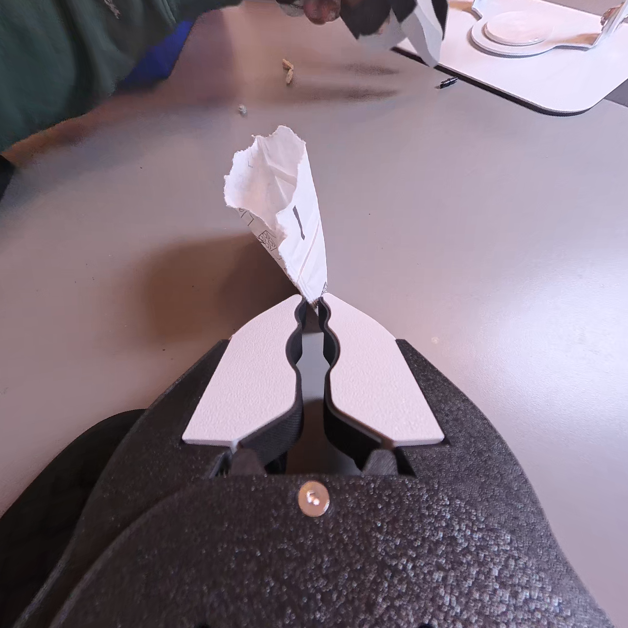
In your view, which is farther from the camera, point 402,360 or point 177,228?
point 177,228

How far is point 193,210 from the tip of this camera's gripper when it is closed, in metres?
0.150

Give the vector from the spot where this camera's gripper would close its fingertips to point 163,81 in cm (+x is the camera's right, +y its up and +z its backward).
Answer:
(-17.8, 26.6, -16.7)

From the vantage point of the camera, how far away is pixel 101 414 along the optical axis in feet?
0.520

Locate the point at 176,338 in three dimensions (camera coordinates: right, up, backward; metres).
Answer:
(-0.091, -0.016, -0.175)

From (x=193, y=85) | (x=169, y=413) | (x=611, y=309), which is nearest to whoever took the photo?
(x=169, y=413)

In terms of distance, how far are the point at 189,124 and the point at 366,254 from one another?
0.242 m

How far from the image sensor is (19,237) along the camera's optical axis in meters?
0.227

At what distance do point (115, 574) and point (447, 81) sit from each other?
0.375 m

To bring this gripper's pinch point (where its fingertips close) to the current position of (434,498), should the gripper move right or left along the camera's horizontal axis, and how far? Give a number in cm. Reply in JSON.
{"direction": "right", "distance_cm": 2.3}

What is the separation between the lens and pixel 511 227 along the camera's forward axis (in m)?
0.186

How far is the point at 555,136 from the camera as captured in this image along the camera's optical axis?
0.217 m

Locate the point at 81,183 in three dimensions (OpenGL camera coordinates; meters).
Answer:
(-0.220, 0.123, -0.249)

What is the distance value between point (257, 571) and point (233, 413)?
34mm

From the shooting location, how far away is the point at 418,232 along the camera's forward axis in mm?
192

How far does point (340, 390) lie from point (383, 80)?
1.092 ft

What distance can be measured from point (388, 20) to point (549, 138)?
16.1cm

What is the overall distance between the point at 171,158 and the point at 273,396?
27.7 cm

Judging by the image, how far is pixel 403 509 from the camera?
0.157ft

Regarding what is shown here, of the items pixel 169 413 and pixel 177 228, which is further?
pixel 177 228

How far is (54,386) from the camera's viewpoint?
16.9 cm

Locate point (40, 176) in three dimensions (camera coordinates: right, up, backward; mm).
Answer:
(-269, 135, -259)

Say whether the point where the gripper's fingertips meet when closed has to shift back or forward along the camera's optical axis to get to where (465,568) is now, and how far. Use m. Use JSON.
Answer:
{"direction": "back", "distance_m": 0.103}

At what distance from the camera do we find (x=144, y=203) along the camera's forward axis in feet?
0.756

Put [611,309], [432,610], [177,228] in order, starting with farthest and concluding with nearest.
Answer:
[177,228], [611,309], [432,610]

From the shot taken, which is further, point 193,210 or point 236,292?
point 193,210

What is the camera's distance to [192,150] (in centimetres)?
25.4
